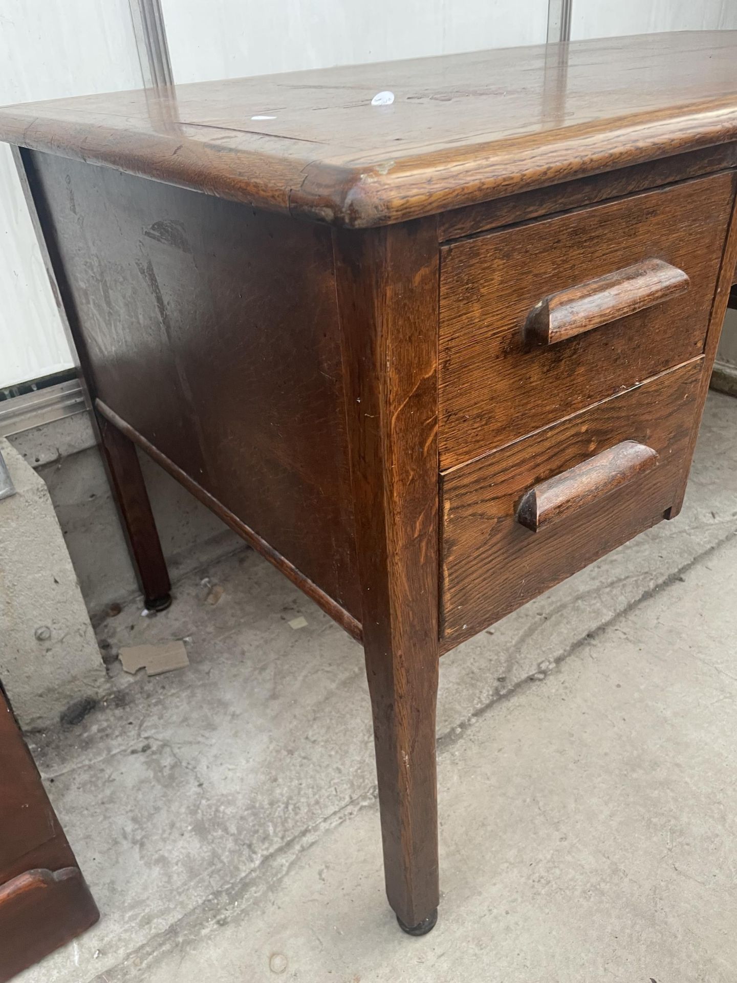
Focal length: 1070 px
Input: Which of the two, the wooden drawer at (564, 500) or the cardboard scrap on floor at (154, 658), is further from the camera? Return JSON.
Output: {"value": "cardboard scrap on floor"}
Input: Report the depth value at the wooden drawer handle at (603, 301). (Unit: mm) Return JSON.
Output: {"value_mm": 929}
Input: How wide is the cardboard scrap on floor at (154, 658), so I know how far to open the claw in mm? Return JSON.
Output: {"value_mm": 47}
